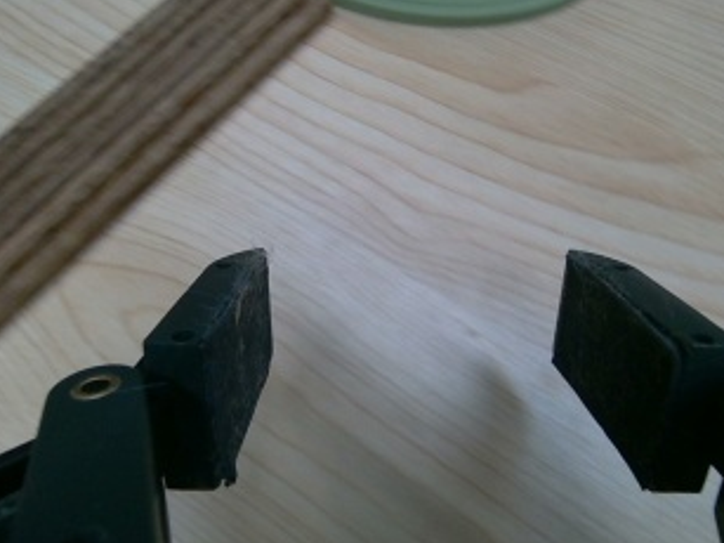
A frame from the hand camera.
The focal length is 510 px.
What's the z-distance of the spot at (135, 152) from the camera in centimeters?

approx. 14.1 cm

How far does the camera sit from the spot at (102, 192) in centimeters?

approx. 13.7 cm

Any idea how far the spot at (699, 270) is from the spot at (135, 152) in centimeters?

approx. 15.6 cm

